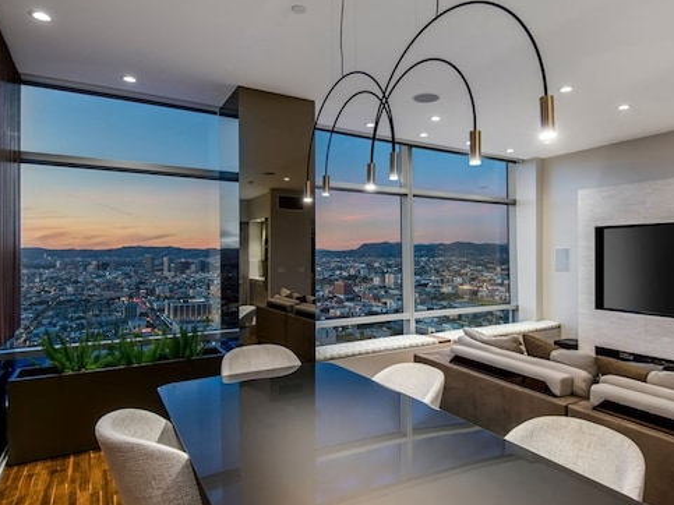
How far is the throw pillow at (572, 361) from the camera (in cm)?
302.9
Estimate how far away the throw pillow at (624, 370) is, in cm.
289.4
